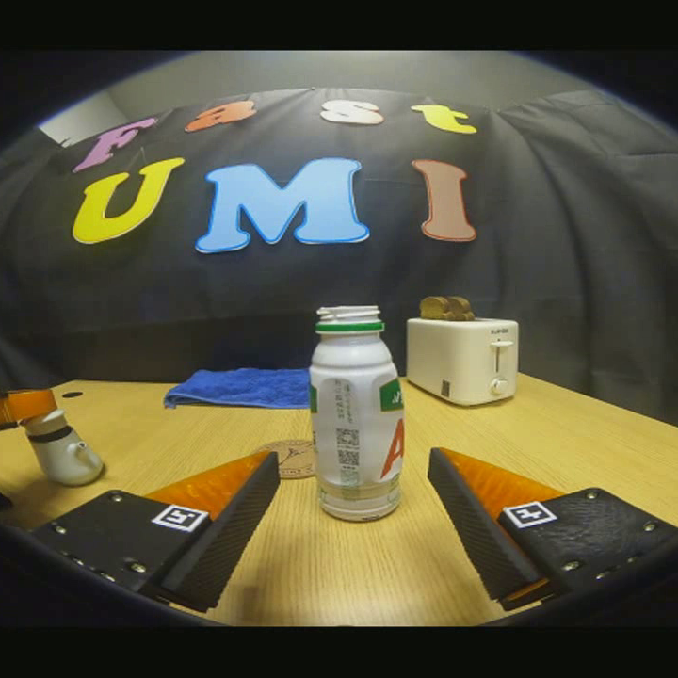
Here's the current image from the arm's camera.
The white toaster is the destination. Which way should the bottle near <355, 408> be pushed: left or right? Right
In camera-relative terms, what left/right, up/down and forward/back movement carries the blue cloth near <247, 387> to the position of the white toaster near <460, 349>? 32.0 cm right, 6.5 cm up and 9.6 cm back
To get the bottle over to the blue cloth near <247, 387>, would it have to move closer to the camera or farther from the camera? Farther
